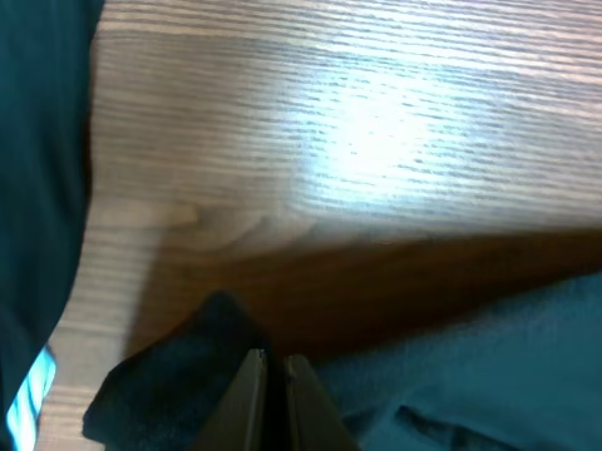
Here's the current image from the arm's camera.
Question: Depth estimate for point <134, 90>, please. [mm] No need to be exact. Format: JSON
Answer: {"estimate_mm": 205}

Question: Along the viewing direction, how far away is point <319, 338>? [mm] No need to be exact. Format: JSON
Answer: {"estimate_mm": 246}

Question: Which is nearer in depth, point <211, 50> or point <438, 242>? Format: JSON
Answer: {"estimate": "point <211, 50>"}

Question: Estimate the distance from the camera to point <348, 70>. [mm] No need to be exact. Format: JSON
Answer: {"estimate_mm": 210}

Question: Say the depth of point <508, 226>. [mm] No need to be exact. Format: JSON
Answer: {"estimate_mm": 237}

